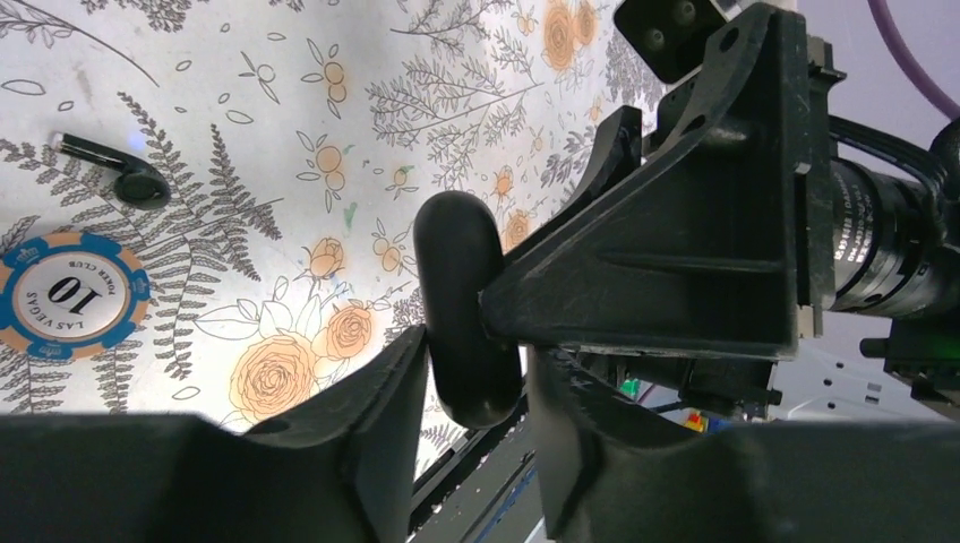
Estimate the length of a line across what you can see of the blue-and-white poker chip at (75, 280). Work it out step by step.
Real size ≈ 4.0 cm
Edge pixels: (75, 233), (75, 359)
Size in the image = 359 − 233 = 126 px
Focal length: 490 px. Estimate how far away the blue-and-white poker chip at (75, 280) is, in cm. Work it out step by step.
Depth = focal length × real size / size in the image = 490 × 4.0 / 126 = 15.6 cm
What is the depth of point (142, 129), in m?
0.158
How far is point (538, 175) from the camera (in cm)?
35.1
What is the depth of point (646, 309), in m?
0.130
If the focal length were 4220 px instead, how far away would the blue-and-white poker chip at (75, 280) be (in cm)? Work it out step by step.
Depth = focal length × real size / size in the image = 4220 × 4.0 / 126 = 134.0 cm
